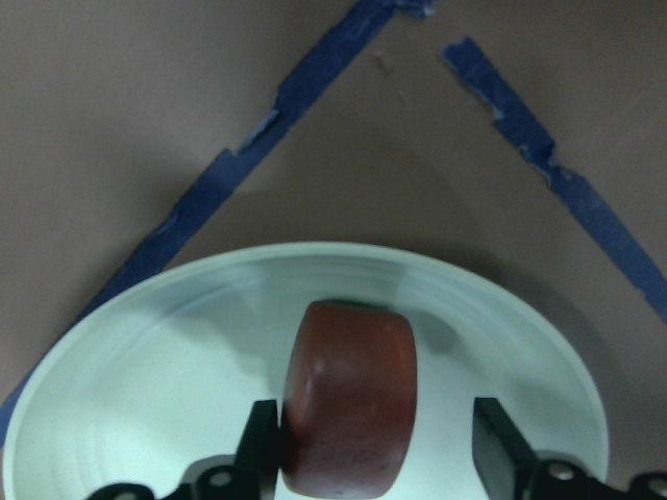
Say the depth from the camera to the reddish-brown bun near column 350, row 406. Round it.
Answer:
5 inches
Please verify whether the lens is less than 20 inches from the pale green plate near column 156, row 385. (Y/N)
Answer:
Y
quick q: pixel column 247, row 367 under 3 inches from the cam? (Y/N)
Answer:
N
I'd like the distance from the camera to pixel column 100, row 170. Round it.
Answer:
6 inches
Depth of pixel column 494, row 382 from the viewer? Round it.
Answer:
7 inches
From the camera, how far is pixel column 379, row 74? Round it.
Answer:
5 inches
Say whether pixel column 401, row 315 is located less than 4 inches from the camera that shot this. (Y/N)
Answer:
N
